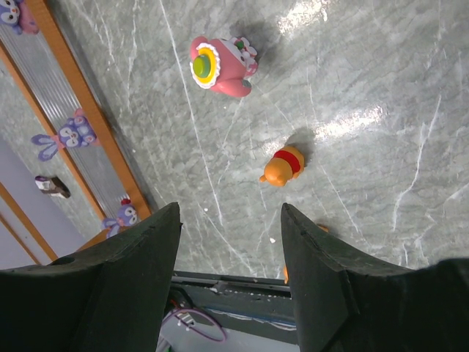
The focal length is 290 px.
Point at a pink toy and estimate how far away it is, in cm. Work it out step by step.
Pixel: (222, 62)
Endpoints: (222, 92), (224, 40)
Apparent size = √((224 − 222)² + (92 − 40)²) = 52 px
Real size ≈ 3.9 cm
Distance = focal length × real size ÷ apparent size = 290 × 3.9 ÷ 52 = 21.8 cm
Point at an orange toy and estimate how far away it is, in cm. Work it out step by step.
Pixel: (286, 166)
Endpoints: (272, 158), (292, 178)
Apparent size = √((292 − 272)² + (178 − 158)²) = 28 px
Real size ≈ 2.6 cm
Distance = focal length × real size ÷ apparent size = 290 × 2.6 ÷ 28 = 26.9 cm
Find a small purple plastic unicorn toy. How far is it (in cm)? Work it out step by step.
Pixel: (75, 133)
Endpoints: (42, 149), (90, 125)
Apparent size = √((90 − 42)² + (149 − 125)²) = 54 px
Real size ≈ 7.9 cm
Distance = focal length × real size ÷ apparent size = 290 × 7.9 ÷ 54 = 42.4 cm
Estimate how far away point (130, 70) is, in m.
0.347
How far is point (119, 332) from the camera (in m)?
0.077
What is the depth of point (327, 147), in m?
0.263
